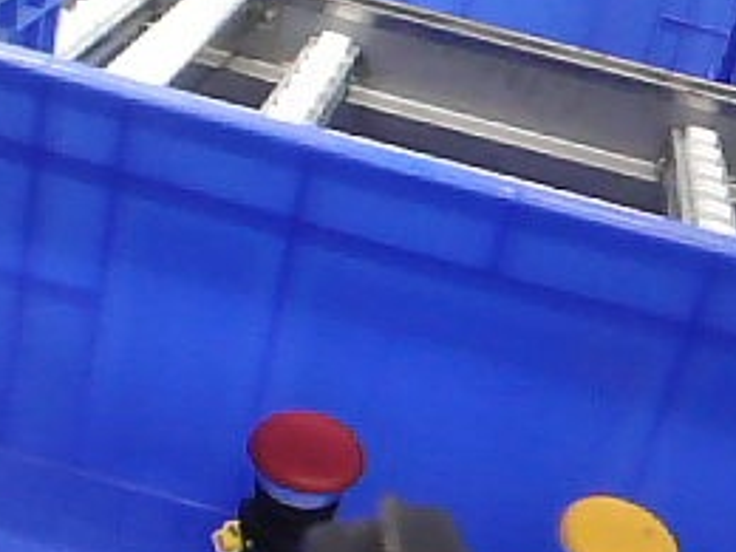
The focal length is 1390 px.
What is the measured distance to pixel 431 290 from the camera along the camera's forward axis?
1.556ft

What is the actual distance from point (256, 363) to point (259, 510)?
0.201 feet

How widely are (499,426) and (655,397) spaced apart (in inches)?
2.16

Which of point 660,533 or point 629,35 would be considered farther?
point 629,35

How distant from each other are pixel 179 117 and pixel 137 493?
0.15 meters

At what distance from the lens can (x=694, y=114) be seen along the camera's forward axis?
1156mm

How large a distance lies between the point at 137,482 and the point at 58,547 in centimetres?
4.5

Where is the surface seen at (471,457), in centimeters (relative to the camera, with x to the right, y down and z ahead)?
(3.7, 6.5, 50.1)

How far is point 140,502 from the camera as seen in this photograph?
1.725ft

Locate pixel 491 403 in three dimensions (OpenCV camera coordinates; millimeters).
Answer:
(43, 45, 490)

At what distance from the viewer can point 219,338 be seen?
1.630ft

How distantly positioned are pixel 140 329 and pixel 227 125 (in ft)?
0.29

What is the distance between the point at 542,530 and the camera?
51.0 centimetres

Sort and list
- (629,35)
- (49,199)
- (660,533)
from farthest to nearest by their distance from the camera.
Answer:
(629,35), (49,199), (660,533)

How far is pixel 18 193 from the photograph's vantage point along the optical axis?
485 mm

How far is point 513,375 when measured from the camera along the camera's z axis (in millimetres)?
484

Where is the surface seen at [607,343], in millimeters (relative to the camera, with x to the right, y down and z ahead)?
(81, 23, 473)

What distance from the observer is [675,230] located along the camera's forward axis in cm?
45.8

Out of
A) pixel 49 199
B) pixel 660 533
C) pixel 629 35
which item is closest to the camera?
pixel 660 533

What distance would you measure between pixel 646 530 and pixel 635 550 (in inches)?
0.42

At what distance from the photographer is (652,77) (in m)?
1.16

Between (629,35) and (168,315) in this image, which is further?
(629,35)
